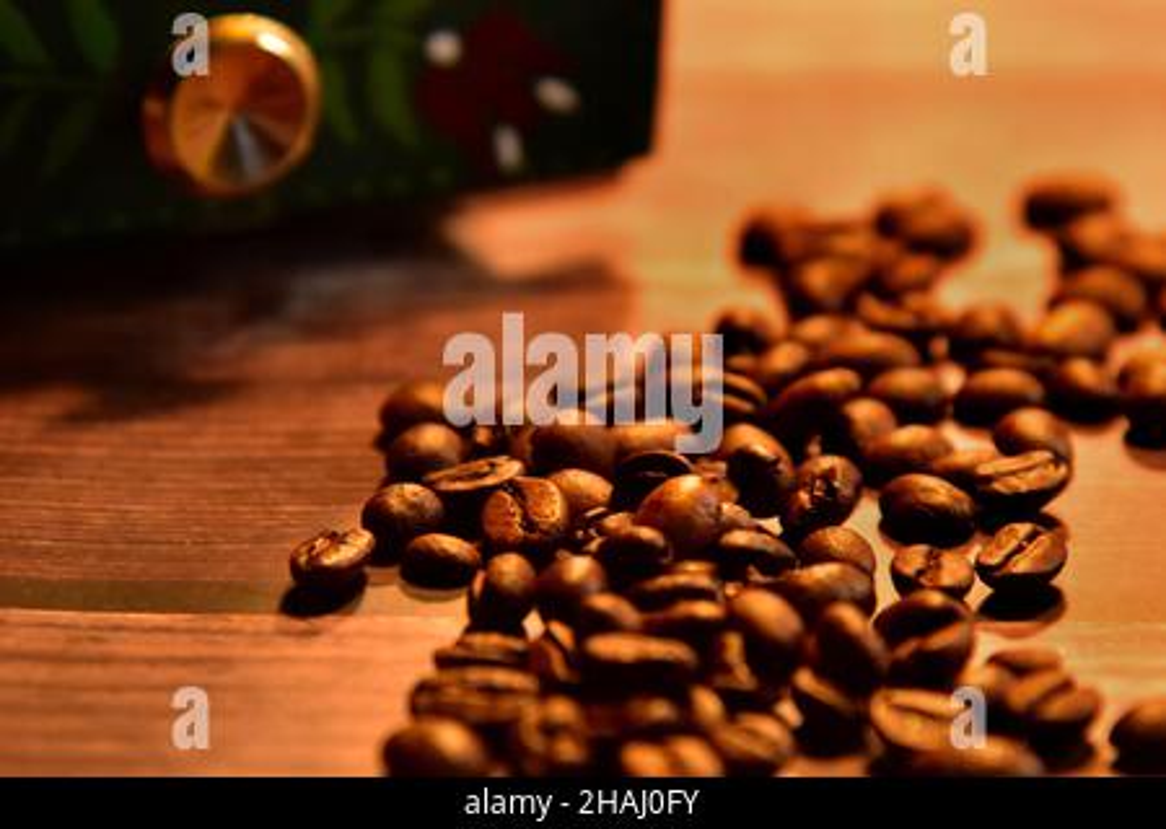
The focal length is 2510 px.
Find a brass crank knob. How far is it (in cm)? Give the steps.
Location: (237, 110)
Edge pixels: (174, 177), (301, 40)
Apparent span = √((301 - 174)² + (177 - 40)²) = 187 px
True span ≈ 2.0 cm
Distance from the camera = focal length × true span / apparent span = 2510 × 2.0 / 187 = 26.8 cm
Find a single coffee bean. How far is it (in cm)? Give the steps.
Location: (475, 695)
Edge pixels: (410, 698), (537, 695)
Apparent span = √((537 - 410)² + (698 - 695)²) = 127 px
True span ≈ 1.1 cm
Distance from the camera = focal length × true span / apparent span = 2510 × 1.1 / 127 = 21.7 cm
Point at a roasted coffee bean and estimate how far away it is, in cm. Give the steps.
Location: (636, 661)
Edge pixels: (581, 656), (698, 664)
Apparent span = √((698 - 581)² + (664 - 656)²) = 117 px
True span ≈ 1.0 cm
Distance from the camera = focal length × true span / apparent span = 2510 × 1.0 / 117 = 21.5 cm
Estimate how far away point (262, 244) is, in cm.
31.9
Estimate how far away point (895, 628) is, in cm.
22.9
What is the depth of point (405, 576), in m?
0.242
